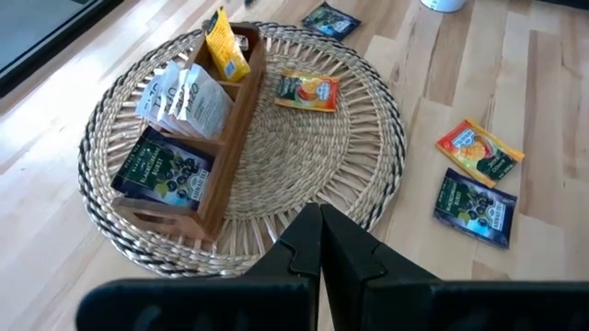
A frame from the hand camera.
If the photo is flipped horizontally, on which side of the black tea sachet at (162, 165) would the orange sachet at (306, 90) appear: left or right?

left

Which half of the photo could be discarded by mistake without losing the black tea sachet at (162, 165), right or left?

right

